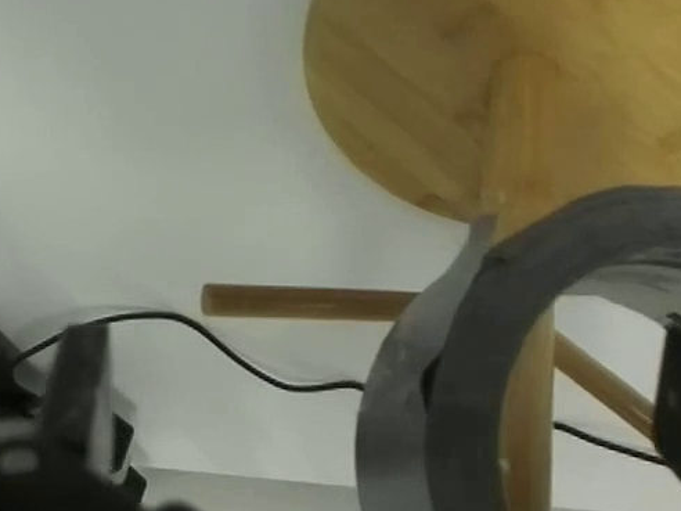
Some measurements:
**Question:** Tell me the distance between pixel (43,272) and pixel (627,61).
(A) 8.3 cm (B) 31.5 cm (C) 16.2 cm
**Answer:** B

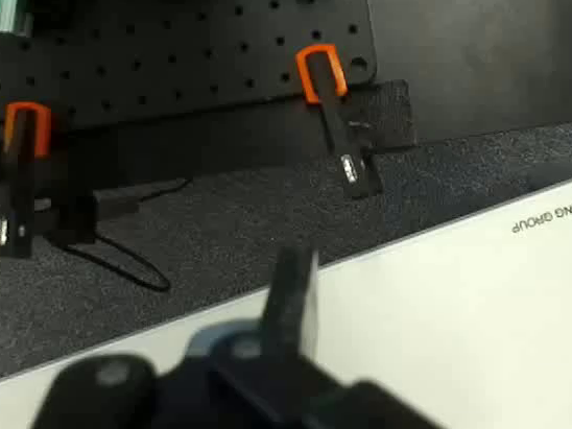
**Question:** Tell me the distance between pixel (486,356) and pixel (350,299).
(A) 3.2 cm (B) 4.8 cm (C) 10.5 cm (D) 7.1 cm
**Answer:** C

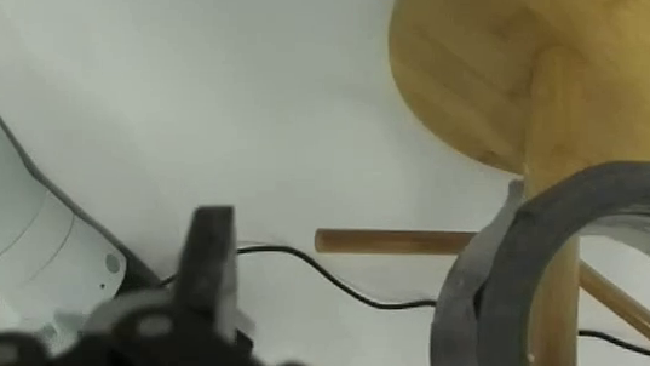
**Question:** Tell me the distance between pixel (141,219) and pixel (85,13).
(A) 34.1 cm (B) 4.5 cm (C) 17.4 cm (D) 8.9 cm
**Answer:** C

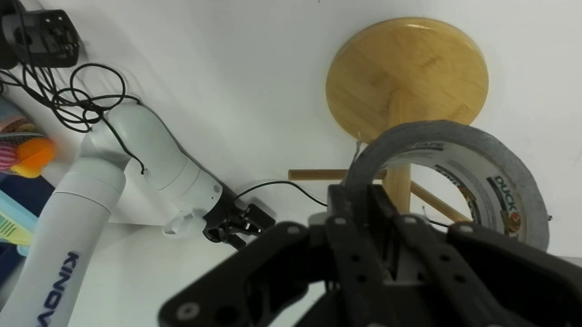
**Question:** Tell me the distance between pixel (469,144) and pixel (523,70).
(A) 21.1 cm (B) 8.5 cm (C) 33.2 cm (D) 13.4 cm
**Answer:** A

